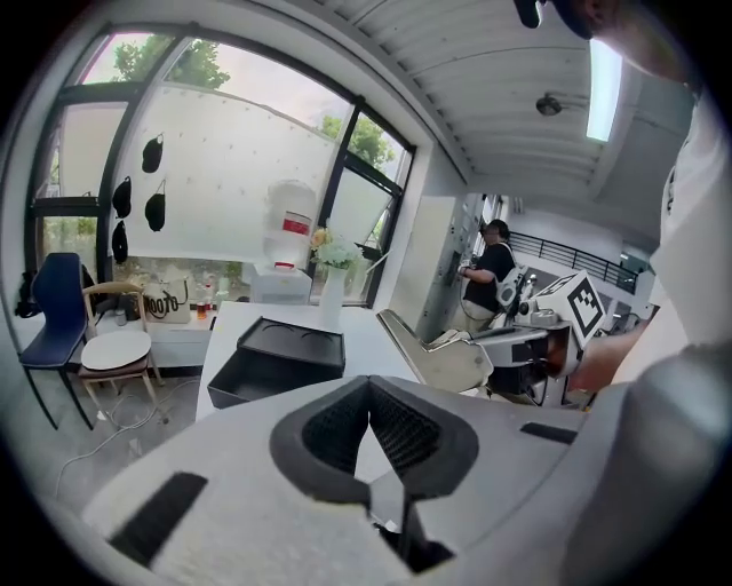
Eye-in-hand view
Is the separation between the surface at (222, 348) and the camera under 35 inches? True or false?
True
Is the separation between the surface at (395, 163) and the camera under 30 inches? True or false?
False
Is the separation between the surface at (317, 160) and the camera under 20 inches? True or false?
False
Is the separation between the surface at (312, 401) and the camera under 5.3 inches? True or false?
True
